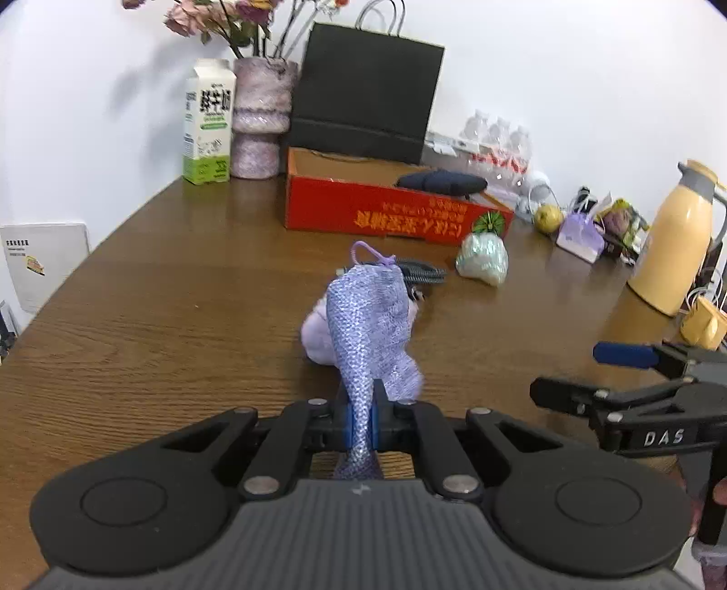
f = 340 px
In this image, the depth of the point at <468, 25> is roughly 54.4cm.
Of the point at <418, 99> and the point at <208, 344>, the lower depth value goes to the point at <208, 344>.
The z-distance from the camera to the point at <392, 321> is 17.4cm.
The depth at the point at <361, 457> is 10.4cm.
In terms of distance to the camera, between the point at <200, 267> and the point at <279, 55> the larger belongs to the point at <279, 55>.
